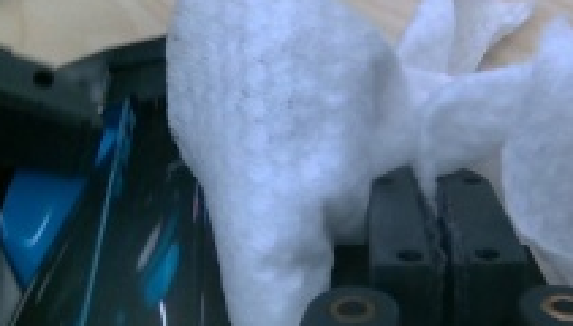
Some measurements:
Measured point to point, point [302, 66] and the wipe at [340, 126] are 9 mm apart.
Measured in 3D, the distance from point [153, 248] to point [335, 237] is 27 mm.
The range from the camera to the wipe at [340, 126] is 75 mm.
